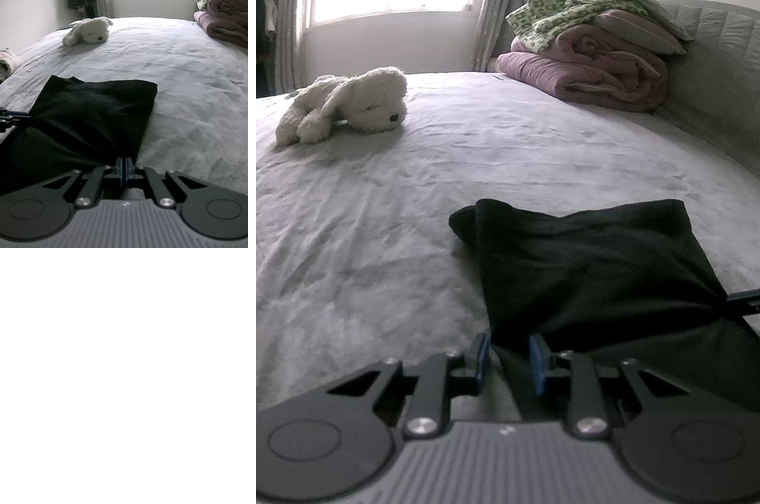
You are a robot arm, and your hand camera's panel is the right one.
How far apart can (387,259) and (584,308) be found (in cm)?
14.8

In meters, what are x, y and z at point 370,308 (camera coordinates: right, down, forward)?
(-0.090, 0.036, 0.173)

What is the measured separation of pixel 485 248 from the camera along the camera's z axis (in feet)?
0.65

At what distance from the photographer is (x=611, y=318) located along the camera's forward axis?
166 millimetres

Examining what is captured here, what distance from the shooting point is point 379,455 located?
0.04m

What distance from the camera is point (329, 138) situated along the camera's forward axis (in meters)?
0.41

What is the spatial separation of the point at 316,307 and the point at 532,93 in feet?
3.09

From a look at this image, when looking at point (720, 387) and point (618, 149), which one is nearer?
point (720, 387)

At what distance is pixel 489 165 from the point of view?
1.182 feet

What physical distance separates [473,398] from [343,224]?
0.19 m

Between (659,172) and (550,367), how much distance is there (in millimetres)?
476

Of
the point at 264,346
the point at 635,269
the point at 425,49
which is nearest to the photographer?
the point at 264,346

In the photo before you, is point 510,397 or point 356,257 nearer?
point 510,397

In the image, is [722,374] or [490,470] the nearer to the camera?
[490,470]

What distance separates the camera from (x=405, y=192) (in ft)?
0.95

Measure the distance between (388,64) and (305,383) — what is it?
2449 mm

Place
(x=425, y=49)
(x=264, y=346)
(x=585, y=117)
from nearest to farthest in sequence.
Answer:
(x=264, y=346), (x=585, y=117), (x=425, y=49)

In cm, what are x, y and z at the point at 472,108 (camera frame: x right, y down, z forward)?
(-8.1, -33.5, 61.4)

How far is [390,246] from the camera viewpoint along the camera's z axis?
22.2 cm

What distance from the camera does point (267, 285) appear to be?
6.58 inches

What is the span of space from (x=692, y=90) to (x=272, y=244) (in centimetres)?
126.5

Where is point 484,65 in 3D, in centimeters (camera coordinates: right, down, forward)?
(-17.3, -146.0, 192.8)

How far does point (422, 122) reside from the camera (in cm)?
49.5
